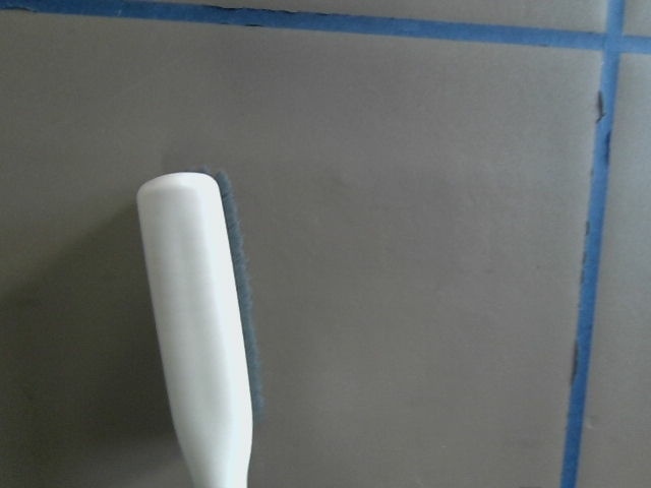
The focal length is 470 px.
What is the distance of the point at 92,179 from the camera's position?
27.4cm

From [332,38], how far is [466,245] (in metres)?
0.146

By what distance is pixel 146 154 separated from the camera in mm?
274

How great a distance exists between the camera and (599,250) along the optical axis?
0.942ft

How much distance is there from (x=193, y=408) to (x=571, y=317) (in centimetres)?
22.6

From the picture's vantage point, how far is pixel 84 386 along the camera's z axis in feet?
0.924

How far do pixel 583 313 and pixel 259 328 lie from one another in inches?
7.82

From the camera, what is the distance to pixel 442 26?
0.275 m

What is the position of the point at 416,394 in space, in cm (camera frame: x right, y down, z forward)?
(5.5, 9.4, 28.9)

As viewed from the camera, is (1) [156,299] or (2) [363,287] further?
(2) [363,287]

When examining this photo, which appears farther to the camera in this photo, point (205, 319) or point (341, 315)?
point (341, 315)

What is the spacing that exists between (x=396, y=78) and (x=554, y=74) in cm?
9.5

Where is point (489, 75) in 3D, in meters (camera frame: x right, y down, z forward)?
(0.096, -0.099, 0.278)

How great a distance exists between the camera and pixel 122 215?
0.276m

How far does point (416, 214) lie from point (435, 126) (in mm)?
53

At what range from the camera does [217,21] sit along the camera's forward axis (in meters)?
0.271

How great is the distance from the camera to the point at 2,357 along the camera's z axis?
0.915ft

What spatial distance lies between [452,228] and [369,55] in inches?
4.45

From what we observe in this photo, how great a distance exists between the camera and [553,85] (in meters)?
0.279

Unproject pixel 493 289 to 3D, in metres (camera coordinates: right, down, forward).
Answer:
(0.102, 0.029, 0.287)

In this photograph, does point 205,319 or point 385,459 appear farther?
point 385,459
